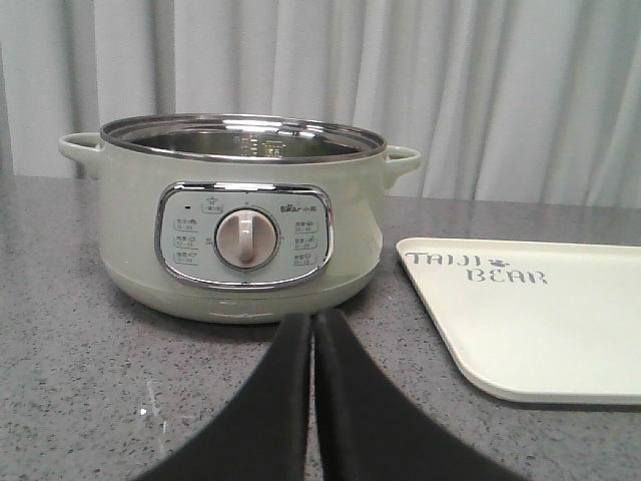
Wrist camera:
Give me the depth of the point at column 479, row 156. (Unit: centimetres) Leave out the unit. 78.9
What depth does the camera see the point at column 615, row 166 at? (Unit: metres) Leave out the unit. 0.783
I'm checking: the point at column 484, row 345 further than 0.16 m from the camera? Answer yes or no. Yes
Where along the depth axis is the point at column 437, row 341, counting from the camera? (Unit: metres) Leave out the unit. 0.381
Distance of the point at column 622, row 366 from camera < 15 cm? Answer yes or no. No
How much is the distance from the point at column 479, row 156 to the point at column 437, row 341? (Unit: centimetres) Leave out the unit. 48.3
